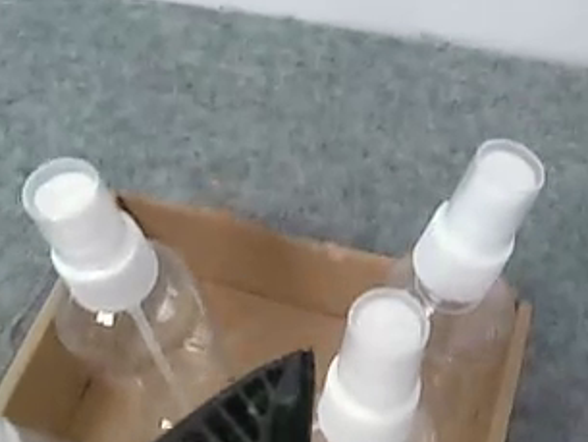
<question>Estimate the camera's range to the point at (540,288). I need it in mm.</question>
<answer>354</answer>
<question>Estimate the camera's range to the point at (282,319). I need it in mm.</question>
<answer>354</answer>
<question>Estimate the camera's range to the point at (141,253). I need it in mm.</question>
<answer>230</answer>
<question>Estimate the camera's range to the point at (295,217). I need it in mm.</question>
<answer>385</answer>
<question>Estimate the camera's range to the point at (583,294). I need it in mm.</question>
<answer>350</answer>
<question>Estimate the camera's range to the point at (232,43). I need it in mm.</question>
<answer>437</answer>
